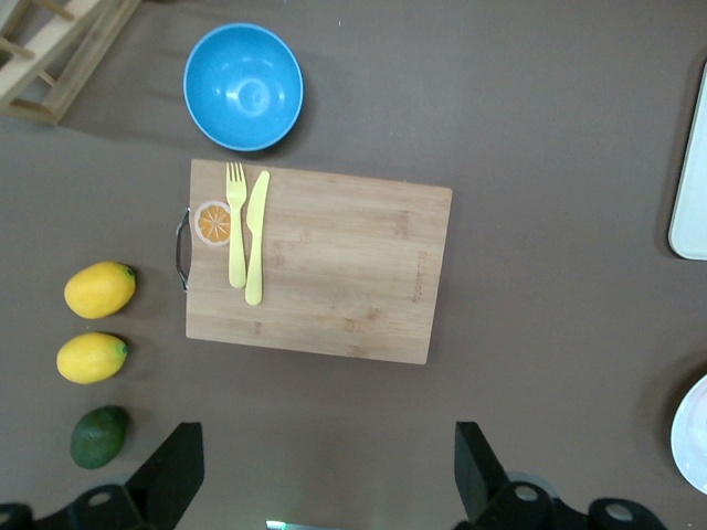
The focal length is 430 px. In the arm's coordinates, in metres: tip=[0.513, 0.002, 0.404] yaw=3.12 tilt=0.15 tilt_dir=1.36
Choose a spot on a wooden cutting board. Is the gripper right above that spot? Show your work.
Wooden cutting board: pixel (355, 243)
Where the gripper would land: (357, 246)
Gap right in the picture: about -0.003 m
Gap up in the picture: about 0.004 m
Picture right, in the arm's axes = (cos(yaw), sin(yaw)) = (cos(3.12), sin(3.12)) = (-1.000, 0.022)
Picture up, in the arm's axes = (-sin(yaw), cos(yaw)) = (-0.022, -1.000)
Move = gap right * picture right + gap up * picture up = -0.003 * (-1.000, 0.022) + 0.004 * (-0.022, -1.000) = (0.003, -0.004) m
New position = tip + move = (0.513, 0.002) + (0.003, -0.004) = (0.516, -0.002) m
Length of the move = sqrt(0.003^2 + (-0.004)^2) = 0.005 m
Lined up (within 0.02 m)? 0.005 < 0.02, so yes
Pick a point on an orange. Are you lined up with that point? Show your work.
Orange: pixel (212, 218)
Where the gripper would land: (357, 246)
Gap right in the picture: about -0.181 m
Gap up in the picture: about 0.041 m
Picture right, in the arm's axes = (cos(yaw), sin(yaw)) = (cos(3.12), sin(3.12)) = (-1.000, 0.022)
Picture up, in the arm's axes = (-sin(yaw), cos(yaw)) = (-0.022, -1.000)
Move = gap right * picture right + gap up * picture up = -0.181 * (-1.000, 0.022) + 0.041 * (-0.022, -1.000) = (0.180, -0.045) m
New position = tip + move = (0.513, 0.002) + (0.180, -0.045) = (0.693, -0.043) m
Length of the move = sqrt(0.180^2 + (-0.045)^2) = 0.186 m
Lined up (within 0.02 m)? 0.186 >= 0.02, so no
